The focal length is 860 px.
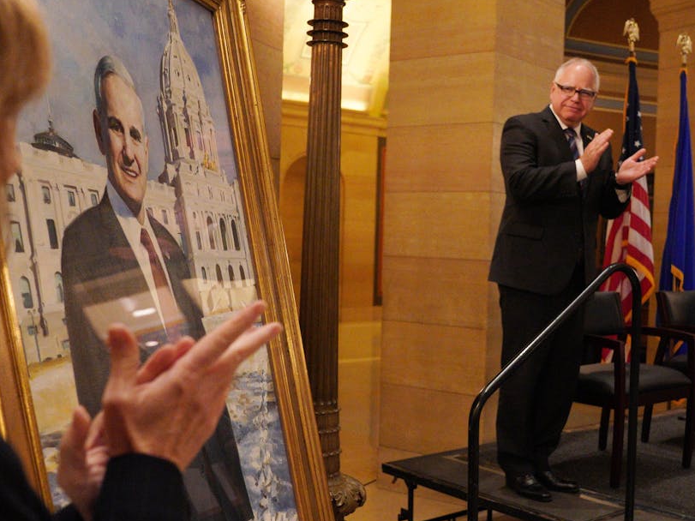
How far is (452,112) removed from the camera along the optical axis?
4.68 metres

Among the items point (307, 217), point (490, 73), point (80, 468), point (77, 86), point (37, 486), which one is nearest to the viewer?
point (80, 468)

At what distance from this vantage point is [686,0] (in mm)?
6417

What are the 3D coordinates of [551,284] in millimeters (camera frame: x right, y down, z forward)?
(758, 87, 3143)

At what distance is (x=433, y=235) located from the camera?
15.7 ft

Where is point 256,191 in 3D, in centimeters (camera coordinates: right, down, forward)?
(-20, -15, 198)

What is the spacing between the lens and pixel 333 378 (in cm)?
237

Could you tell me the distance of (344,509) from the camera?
229cm

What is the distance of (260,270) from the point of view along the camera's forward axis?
6.25 feet

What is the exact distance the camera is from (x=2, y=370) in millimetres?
1076

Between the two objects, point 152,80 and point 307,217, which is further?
point 307,217

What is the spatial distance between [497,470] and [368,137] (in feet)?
31.4

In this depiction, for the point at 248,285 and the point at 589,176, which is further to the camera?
the point at 589,176

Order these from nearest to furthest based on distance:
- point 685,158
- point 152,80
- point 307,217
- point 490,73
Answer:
point 152,80
point 307,217
point 490,73
point 685,158

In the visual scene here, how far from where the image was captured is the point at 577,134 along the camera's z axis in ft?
11.1

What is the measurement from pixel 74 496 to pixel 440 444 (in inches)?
160

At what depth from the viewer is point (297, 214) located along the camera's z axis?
40.6 ft

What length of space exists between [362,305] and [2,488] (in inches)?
485

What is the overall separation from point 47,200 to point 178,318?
35cm

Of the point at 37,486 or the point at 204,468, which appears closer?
the point at 37,486

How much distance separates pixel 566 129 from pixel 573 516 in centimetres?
146

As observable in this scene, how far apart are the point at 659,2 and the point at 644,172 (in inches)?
167

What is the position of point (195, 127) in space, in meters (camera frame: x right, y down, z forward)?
(-0.29, -0.26, 1.72)
